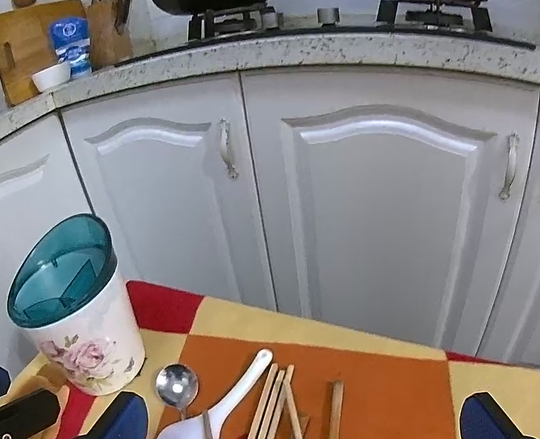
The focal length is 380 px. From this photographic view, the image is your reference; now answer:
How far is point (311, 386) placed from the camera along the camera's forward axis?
0.305 meters

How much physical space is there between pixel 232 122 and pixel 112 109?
10.44 inches

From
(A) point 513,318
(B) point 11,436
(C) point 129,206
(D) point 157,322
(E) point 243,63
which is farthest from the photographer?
(C) point 129,206

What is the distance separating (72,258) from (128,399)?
0.309 meters

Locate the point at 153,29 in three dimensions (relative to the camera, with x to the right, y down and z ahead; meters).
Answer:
(-0.406, -0.674, 1.154)

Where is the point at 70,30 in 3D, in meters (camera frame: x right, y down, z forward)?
(-0.564, -0.563, 0.869)

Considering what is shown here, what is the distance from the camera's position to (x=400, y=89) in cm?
48.8

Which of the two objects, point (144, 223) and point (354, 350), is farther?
point (144, 223)

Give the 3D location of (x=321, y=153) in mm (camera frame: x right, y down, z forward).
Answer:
(79, -106, 588)

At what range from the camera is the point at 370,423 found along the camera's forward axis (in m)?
0.263

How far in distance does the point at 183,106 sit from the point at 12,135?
367 millimetres

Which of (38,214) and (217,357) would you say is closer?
(217,357)

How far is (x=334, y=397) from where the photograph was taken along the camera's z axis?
0.933 ft

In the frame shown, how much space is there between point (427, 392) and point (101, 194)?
0.789 metres

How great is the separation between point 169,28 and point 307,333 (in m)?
1.162

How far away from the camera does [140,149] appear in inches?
28.05

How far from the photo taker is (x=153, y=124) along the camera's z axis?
2.195ft

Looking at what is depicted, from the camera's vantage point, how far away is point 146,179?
2.458 feet

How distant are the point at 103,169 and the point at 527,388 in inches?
32.97

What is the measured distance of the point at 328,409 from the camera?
28.1cm

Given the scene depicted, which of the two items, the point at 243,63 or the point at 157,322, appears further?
the point at 243,63

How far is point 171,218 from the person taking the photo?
78.2 centimetres

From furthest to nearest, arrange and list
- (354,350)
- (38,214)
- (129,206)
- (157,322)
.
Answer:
(129,206) > (38,214) > (157,322) > (354,350)
